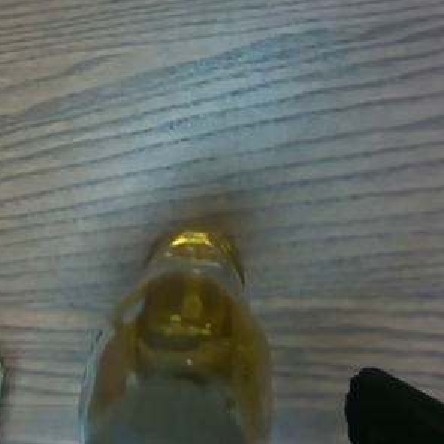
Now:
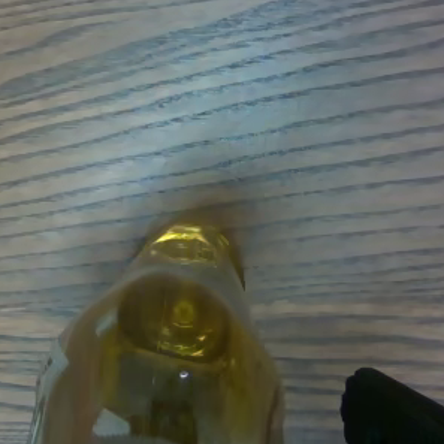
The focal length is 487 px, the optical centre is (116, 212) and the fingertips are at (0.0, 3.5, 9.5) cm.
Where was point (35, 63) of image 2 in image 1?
[60, 89]
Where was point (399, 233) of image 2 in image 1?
[378, 239]
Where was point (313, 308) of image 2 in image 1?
[303, 303]
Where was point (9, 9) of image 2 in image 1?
[38, 42]
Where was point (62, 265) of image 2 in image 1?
[83, 265]
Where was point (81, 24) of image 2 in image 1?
[101, 55]
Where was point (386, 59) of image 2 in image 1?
[366, 88]
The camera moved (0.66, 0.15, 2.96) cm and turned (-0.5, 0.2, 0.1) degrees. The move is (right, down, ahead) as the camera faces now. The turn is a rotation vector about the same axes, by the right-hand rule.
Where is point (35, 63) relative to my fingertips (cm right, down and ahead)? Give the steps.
Match in image 1: (60, 89)
Lens distortion: small
With the camera's turn undone = (60, 89) rotated by (0.5, -0.2, -0.1) degrees = (58, 85)
Disparity in x = 58 − 35 = 23 px
Pixels from centre = 58 − 116 = -58 px
Depth = (focal length × move right − pixels from centre × move ahead) ÷ disparity = (487 × 0.66 − (-58) × 2.96) ÷ 23 = (321.42 − (-171.68)) ÷ 23 = 493.1 ÷ 23 = 21.4 cm
Right of the camera = (x − centre x) × depth ÷ focal length = (35 − 116) × 21.4 ÷ 487 = -3.6 cm
Down from the camera = (y − centre y) × depth ÷ focal length = (63 − 212) × 21.4 ÷ 487 = -6.5 cm
From the fingertips = (right, down, depth) − fingertips = (-3.6, -6.5, 21.4) − (0.0, 3.5, 9.5) = (-3.6, -10.0, 11.9) cm
Between the fingers? no
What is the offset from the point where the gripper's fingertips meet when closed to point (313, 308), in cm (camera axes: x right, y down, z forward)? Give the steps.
Match in image 1: (303, 303)
Lens distortion: small
With the camera's turn undone = (303, 303) rotated by (0.5, -0.2, -0.1) degrees = (301, 298)
Disparity in x = 301 − 313 = -12 px
Pixels from centre = 301 − 116 = 185 px
Depth = (focal length × move right − pixels from centre × move ahead) ÷ disparity = (487 × 0.66 − 185 × 2.96) ÷ (-12) = (321.42 − 547.6) ÷ (-12) = -226.18 ÷ (-12) = 18.8 cm
Right of the camera = (x − centre x) × depth ÷ focal length = (313 − 116) × 18.8 ÷ 487 = 7.6 cm
Down from the camera = (y − centre y) × depth ÷ focal length = (308 − 212) × 18.8 ÷ 487 = 3.7 cm
From the fingertips = (right, down, depth) − fingertips = (7.6, 3.7, 18.8) − (0.0, 3.5, 9.5) = (7.6, 0.2, 9.3) cm
Between the fingers? no
